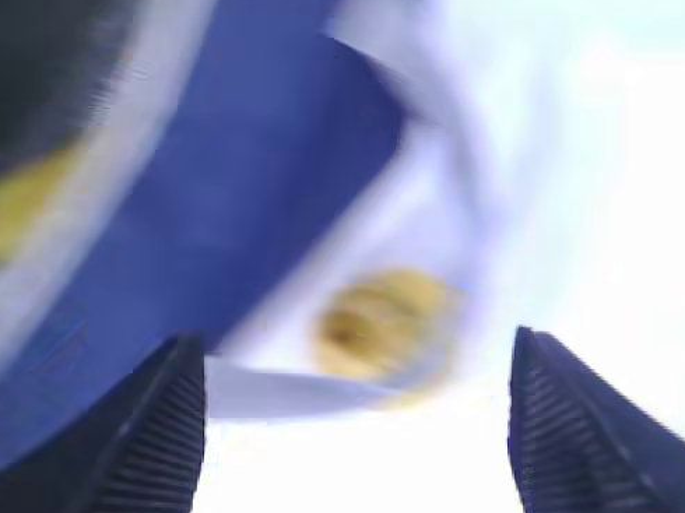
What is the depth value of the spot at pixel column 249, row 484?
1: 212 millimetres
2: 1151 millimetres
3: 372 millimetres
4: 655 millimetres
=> 3
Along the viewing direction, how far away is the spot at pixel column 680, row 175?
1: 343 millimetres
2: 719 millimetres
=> 1
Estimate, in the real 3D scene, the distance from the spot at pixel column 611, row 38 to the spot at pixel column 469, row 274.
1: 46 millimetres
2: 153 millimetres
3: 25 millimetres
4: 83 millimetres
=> 2
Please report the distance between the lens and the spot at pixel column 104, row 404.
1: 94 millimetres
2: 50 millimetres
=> 1
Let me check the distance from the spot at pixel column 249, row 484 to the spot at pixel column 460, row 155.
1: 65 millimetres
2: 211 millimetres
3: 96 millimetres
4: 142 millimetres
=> 2
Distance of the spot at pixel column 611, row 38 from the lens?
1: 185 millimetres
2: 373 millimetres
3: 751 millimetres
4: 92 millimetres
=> 2
